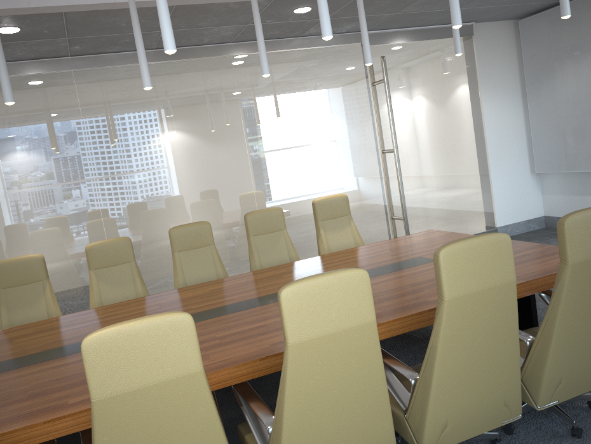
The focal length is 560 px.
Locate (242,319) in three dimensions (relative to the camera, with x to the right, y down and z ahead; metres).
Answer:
(-0.36, 0.66, 3.83)

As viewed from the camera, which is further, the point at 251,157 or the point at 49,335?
the point at 251,157

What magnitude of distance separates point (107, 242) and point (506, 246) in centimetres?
391

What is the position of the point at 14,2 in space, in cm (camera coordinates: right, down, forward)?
(-234, -183, 470)

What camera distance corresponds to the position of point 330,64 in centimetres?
803

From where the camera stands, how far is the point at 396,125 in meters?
8.49

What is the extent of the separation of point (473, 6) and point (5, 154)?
6.25m

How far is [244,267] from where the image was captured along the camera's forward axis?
778cm

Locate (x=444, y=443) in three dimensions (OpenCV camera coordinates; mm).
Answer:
(793, 1175, 3002)

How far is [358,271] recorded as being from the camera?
2.53m

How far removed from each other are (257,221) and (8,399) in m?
3.25

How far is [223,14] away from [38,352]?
3886mm

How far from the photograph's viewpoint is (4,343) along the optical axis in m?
4.25

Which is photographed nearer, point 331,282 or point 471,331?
point 331,282

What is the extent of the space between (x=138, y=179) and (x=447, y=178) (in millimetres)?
4704

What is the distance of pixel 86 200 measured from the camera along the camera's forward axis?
277 inches

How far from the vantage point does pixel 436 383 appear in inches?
112

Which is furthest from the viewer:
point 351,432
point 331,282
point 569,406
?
point 569,406

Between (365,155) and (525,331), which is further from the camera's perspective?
(365,155)

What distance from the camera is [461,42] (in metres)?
8.80

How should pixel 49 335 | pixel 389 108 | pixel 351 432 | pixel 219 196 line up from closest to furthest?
pixel 351 432 < pixel 49 335 < pixel 219 196 < pixel 389 108

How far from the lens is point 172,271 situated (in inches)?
293

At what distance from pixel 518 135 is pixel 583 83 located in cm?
143
